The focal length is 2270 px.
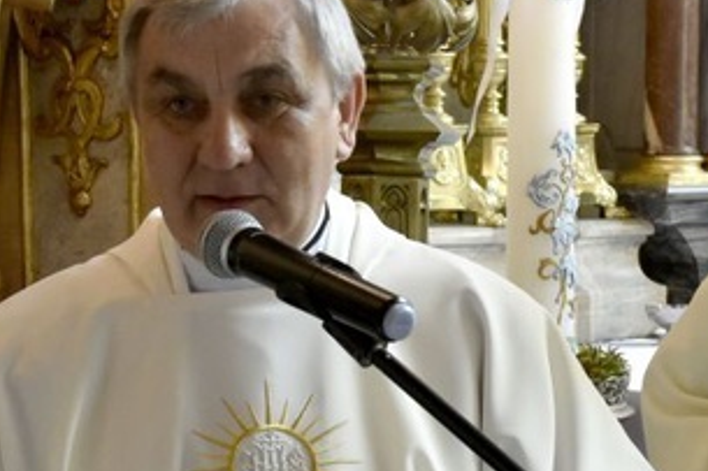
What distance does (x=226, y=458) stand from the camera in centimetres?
232

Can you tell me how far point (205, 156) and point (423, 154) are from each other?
2.65 ft

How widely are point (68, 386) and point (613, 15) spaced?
374cm

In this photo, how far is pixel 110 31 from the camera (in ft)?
12.7

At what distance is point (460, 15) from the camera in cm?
280

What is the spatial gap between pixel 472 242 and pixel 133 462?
2.71 metres

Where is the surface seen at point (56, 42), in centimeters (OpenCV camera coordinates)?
(-50, -32, 389)

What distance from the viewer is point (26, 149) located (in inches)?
153

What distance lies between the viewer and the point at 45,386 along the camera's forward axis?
233 centimetres

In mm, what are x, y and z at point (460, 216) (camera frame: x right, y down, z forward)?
(239, -42, 5082)

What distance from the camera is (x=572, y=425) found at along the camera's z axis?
7.82ft

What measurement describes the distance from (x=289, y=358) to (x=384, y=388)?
0.11 m

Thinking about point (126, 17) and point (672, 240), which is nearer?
point (126, 17)

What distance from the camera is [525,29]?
127 inches

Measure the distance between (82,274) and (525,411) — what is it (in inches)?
19.4

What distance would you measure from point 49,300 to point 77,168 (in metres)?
1.50

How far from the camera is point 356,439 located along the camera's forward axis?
235 centimetres

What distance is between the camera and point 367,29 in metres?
2.70

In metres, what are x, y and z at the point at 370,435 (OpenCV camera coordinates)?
(0.02, 0.21, 2.36)
